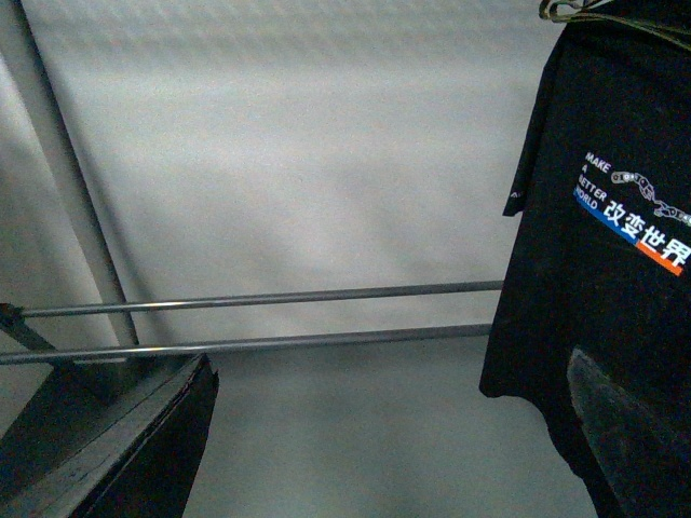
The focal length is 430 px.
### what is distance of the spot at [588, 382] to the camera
It's 9.1 cm away.

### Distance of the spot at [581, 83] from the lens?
I'd say 58.7 cm.

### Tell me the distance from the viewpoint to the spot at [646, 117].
About 51.4 cm from the camera.

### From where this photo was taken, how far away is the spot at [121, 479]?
Around 6.6 cm.

